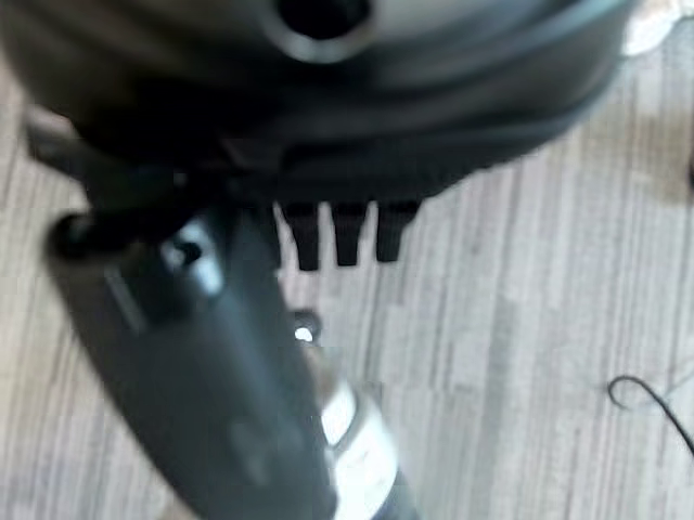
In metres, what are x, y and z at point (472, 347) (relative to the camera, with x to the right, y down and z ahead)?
(0.193, 0.115, 0.494)

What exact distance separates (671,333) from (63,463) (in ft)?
3.07

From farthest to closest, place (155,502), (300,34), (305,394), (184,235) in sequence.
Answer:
(155,502)
(305,394)
(184,235)
(300,34)

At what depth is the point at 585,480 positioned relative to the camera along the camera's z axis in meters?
0.48

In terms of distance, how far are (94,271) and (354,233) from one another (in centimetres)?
7.3

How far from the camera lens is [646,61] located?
1.710ft

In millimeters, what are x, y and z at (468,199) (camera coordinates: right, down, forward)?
(193, -112, 509)

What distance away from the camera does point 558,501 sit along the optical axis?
1.562 ft

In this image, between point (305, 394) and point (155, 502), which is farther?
point (155, 502)

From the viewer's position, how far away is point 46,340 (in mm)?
488

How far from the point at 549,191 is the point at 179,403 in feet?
1.92

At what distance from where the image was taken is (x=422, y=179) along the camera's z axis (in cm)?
6.5

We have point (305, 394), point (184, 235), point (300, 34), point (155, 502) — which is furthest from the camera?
point (155, 502)

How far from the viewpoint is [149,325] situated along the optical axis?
0.219 ft

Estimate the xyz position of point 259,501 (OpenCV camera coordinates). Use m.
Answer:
(-0.026, 0.070, 0.100)

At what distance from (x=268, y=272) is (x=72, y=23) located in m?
0.06

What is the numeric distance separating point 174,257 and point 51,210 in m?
0.61

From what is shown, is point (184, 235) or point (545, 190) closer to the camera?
point (184, 235)

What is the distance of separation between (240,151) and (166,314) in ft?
0.12

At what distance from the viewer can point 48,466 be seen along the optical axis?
47.5 centimetres

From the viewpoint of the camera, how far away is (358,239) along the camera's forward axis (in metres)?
0.12

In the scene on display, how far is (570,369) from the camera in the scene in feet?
1.62
